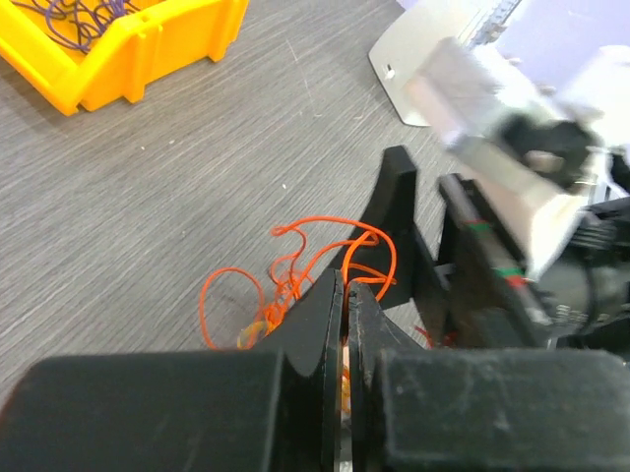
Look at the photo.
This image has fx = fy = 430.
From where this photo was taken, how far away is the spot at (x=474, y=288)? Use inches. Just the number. 6.1
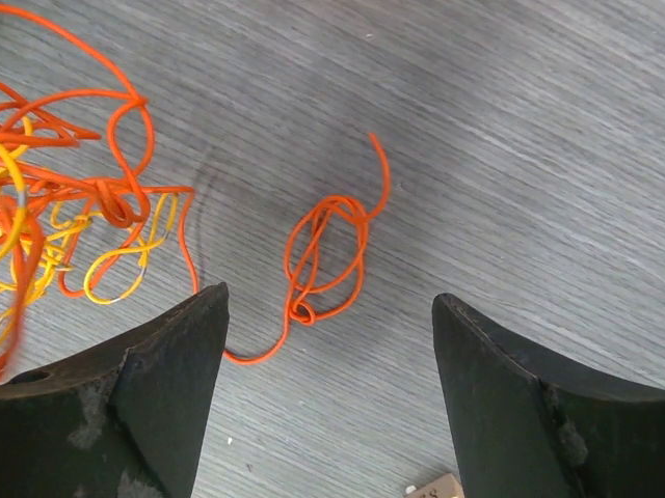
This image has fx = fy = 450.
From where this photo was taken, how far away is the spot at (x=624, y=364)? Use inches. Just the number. 6.9
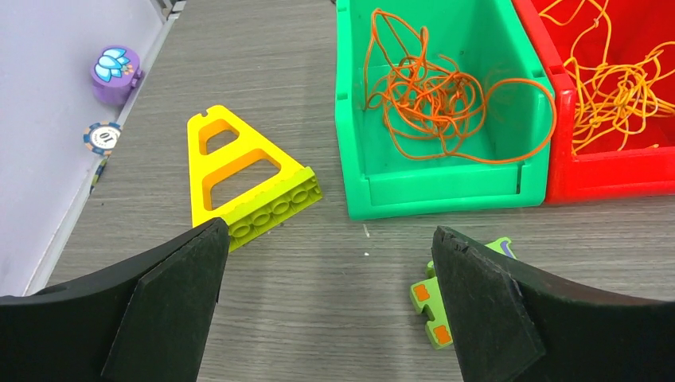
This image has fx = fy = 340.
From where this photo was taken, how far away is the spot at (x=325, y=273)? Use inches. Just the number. 9.2
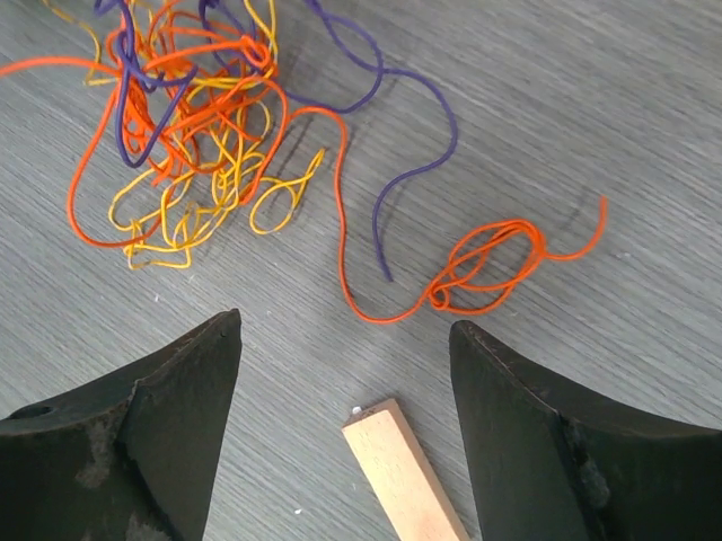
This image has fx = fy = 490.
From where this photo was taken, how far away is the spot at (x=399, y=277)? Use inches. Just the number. 8.5
